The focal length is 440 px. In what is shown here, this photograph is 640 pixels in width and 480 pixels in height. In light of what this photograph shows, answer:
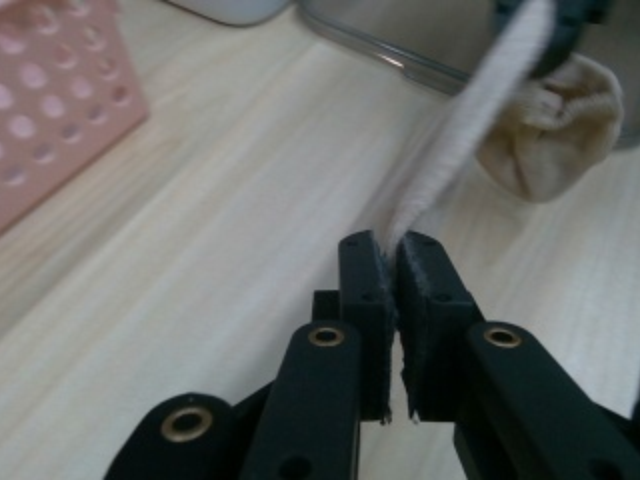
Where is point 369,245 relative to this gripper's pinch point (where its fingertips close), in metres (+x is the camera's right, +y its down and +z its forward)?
(-0.005, -0.006, -0.008)

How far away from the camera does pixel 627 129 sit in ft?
0.73

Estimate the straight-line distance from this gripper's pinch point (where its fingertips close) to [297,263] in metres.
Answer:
0.08

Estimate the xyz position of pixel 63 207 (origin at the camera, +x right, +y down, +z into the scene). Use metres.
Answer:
(-0.120, -0.015, 0.210)

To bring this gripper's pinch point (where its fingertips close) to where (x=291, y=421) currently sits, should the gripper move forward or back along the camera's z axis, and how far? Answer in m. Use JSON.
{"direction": "back", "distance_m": 0.058}

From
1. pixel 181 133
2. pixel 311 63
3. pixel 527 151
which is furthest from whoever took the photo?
pixel 311 63

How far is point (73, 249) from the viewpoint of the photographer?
19.8 cm

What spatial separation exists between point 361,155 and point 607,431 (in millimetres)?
188

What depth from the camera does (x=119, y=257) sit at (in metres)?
0.20

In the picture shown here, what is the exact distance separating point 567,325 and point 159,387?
16.3 centimetres

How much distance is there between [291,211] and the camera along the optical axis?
0.676 ft

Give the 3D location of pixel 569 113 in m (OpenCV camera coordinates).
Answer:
(0.086, -0.044, 0.145)

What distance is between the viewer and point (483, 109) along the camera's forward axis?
11.2 cm

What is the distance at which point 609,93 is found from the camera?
134 millimetres

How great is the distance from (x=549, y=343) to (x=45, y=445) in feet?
0.62

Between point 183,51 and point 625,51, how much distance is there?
278 millimetres

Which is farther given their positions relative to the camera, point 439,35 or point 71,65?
point 439,35

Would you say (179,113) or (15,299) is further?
(179,113)

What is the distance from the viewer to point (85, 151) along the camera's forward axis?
215 mm

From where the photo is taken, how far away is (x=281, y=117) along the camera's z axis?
0.787 feet

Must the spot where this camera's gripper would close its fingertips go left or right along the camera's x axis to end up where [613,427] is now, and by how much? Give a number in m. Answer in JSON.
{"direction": "right", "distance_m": 0.017}

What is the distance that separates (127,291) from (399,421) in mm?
122

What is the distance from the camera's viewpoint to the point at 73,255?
0.20m

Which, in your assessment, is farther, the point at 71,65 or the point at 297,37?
the point at 297,37

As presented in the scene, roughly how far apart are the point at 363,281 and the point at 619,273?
158 mm

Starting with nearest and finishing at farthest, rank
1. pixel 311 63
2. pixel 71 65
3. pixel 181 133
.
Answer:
pixel 71 65, pixel 181 133, pixel 311 63

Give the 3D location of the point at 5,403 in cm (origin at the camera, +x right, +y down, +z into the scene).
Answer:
(-11.4, 5.9, 16.4)
